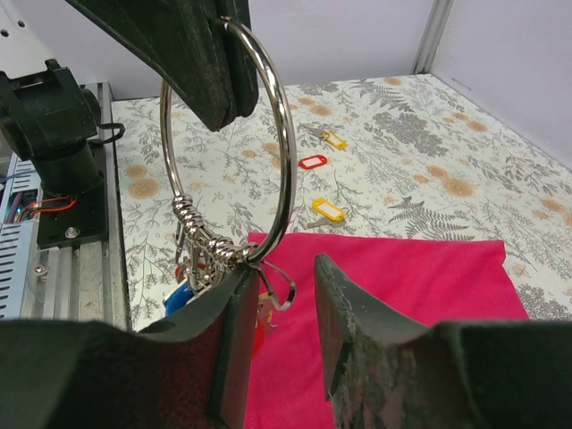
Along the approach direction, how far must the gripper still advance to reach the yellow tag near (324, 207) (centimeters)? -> approx. 22.6 cm
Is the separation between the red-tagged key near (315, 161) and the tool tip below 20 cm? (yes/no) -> no
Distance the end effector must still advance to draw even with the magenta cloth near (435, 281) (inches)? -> approx. 4.2 in
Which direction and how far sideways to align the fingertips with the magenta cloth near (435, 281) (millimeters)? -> 158 mm right
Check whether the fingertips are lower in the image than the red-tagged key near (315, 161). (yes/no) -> yes
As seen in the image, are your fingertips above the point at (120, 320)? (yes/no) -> yes
